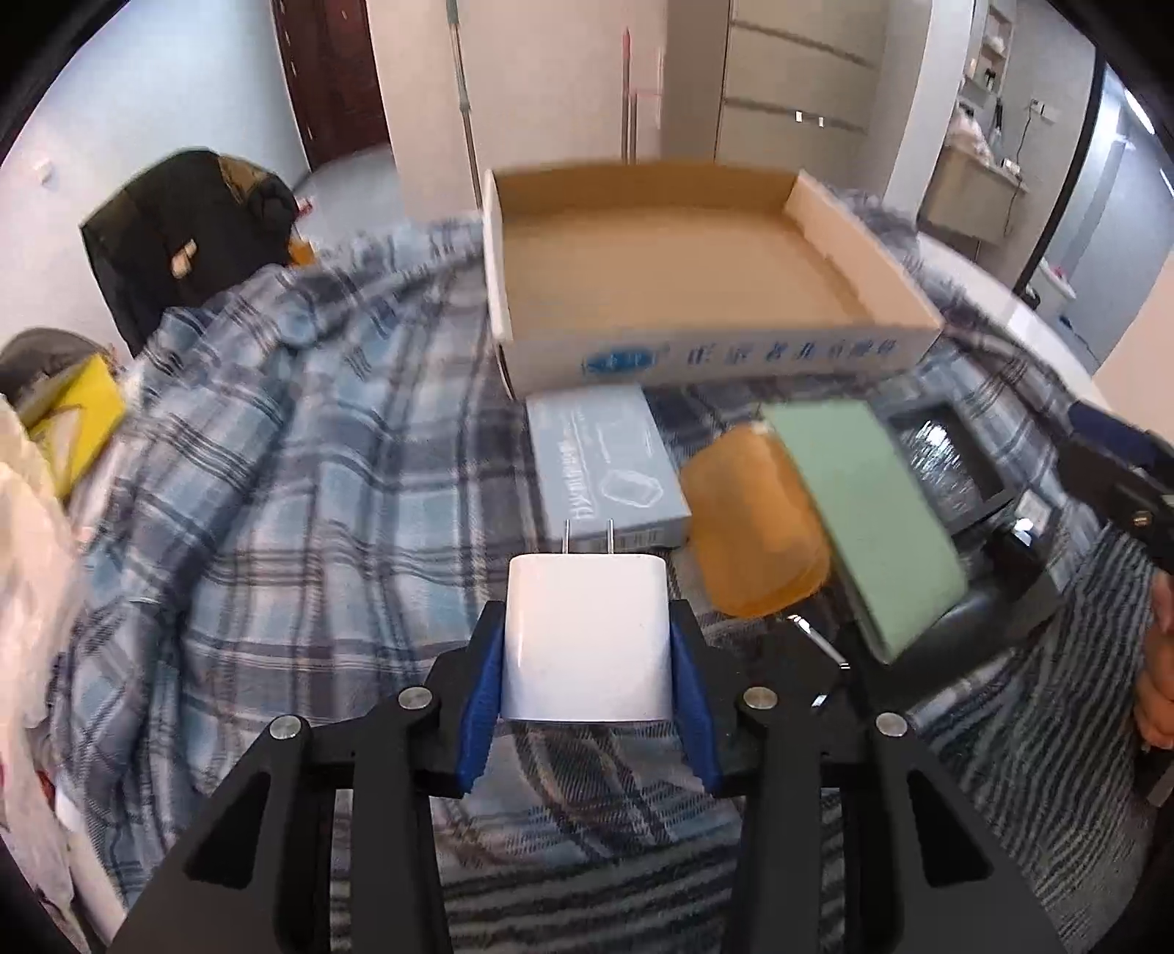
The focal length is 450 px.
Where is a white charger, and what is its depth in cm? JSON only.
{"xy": [585, 617], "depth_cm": 10.6}
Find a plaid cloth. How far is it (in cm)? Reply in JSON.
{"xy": [323, 498], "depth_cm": 14.9}
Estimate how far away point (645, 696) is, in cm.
9.5
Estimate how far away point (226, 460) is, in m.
0.166
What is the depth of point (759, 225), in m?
0.283
